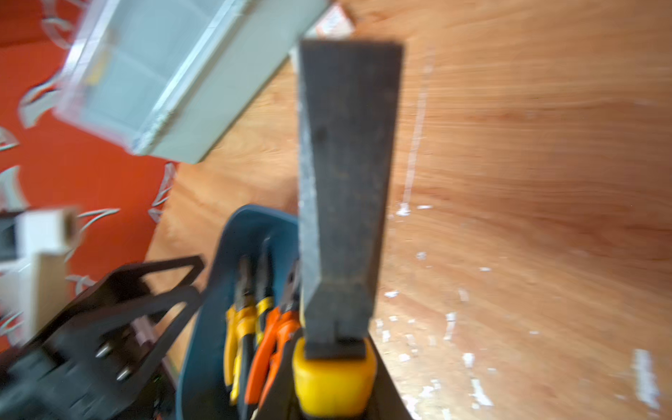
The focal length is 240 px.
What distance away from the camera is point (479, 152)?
21.5 centimetres

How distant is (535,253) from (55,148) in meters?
0.75

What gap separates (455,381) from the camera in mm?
194

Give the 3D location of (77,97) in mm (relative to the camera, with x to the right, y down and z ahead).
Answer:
(-368, -149, 329)

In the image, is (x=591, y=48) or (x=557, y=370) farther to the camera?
(x=591, y=48)

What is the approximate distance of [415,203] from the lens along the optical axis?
23.7 centimetres

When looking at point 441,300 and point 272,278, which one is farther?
point 272,278

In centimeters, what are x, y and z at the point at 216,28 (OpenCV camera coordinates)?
(-16.3, -23.1, 31.7)

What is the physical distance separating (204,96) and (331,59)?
0.43m

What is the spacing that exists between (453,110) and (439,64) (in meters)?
0.06

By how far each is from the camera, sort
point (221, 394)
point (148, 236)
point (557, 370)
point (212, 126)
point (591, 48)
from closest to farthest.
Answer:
point (557, 370)
point (591, 48)
point (221, 394)
point (212, 126)
point (148, 236)

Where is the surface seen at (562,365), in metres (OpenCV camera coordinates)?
(0.149, 0.095, 0.164)

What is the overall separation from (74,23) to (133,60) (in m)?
0.27

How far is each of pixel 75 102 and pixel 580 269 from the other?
0.59m

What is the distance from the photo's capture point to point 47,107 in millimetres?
426

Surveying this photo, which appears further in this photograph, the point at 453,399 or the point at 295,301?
the point at 295,301

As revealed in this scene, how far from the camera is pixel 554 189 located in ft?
0.60

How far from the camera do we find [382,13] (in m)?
0.31

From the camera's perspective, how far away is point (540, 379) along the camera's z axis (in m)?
0.17

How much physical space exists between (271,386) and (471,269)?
0.614 ft

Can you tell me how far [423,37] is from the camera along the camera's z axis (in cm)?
27.1

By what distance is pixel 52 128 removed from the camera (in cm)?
43.7

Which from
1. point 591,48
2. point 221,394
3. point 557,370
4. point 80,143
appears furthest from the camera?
point 80,143
